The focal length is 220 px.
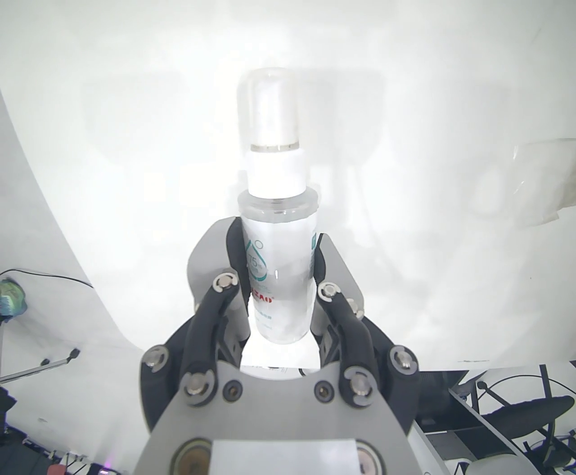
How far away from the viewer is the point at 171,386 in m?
0.064

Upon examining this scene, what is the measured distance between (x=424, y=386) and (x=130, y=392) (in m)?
2.013

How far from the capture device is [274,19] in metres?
0.083

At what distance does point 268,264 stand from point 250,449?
74 millimetres

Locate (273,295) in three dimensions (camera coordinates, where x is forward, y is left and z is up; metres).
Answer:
(0.120, 0.004, -0.031)

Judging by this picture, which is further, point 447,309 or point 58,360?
point 58,360

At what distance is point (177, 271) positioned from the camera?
15.7 cm

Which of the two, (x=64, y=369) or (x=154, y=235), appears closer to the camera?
(x=154, y=235)

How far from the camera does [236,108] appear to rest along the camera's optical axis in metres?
0.101

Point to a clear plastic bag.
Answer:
(539, 179)

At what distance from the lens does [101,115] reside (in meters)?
0.104

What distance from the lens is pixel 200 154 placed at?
11.3 cm

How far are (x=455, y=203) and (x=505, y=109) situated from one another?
51 millimetres

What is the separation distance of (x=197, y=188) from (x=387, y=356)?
0.121 metres

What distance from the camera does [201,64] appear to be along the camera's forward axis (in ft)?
0.303

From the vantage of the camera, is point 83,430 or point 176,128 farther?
point 83,430

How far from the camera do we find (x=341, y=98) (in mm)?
98

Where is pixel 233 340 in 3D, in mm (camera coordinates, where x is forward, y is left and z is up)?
(89, 20, -42)

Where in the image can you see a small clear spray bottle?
[274,179]
